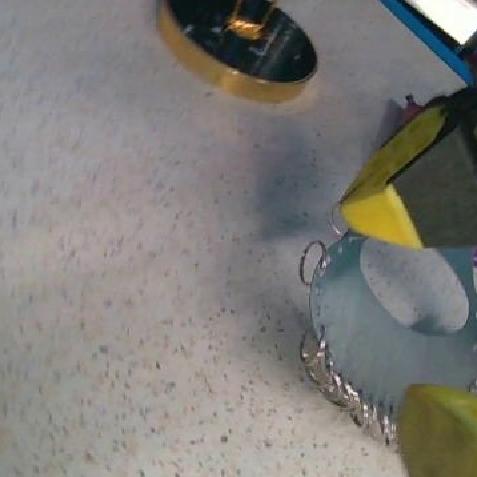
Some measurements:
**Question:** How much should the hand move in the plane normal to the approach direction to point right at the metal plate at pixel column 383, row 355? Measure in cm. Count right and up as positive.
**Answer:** [10.4, -11.4]

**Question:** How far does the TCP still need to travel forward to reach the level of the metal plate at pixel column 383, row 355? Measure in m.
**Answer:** 0.144

